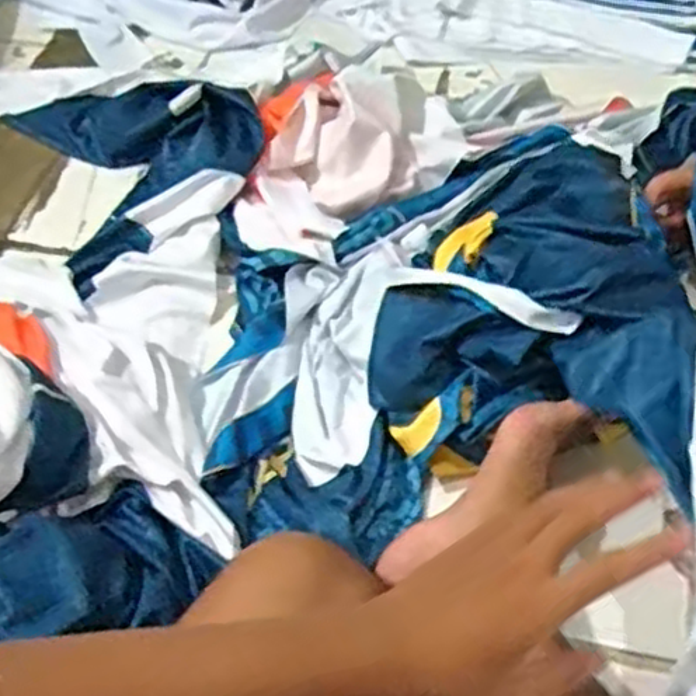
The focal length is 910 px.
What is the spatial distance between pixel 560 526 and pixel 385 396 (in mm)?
280

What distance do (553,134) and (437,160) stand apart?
12.3 centimetres

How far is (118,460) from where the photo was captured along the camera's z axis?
710 mm

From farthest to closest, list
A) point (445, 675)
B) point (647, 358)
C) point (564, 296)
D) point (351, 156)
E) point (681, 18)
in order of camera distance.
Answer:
point (681, 18) → point (351, 156) → point (564, 296) → point (647, 358) → point (445, 675)

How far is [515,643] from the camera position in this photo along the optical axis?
0.457 meters

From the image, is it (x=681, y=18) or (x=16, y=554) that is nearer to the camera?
(x=16, y=554)

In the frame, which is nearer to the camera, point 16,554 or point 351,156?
point 16,554

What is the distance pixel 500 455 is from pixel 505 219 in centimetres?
20.5

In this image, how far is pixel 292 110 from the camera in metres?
0.955

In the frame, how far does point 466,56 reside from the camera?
1.093m

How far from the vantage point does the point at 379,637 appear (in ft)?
1.460

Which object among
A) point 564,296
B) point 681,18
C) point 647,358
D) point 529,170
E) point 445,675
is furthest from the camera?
point 681,18

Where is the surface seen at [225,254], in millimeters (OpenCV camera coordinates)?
(-120, -93, 906)

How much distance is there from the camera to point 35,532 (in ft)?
2.142

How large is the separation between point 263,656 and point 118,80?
32.86 inches

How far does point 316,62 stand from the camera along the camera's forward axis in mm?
1055

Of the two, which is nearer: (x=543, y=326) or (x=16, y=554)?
(x=16, y=554)

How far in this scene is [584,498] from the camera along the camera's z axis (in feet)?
1.575

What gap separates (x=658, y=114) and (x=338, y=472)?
53.0cm

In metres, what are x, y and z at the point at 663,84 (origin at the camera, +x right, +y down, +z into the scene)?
(0.372, -0.311, 1.049)

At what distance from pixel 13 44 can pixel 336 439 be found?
2.514 feet

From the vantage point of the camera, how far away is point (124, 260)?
35.51 inches

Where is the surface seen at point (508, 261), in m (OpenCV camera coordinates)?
(0.130, -0.070, 0.728)
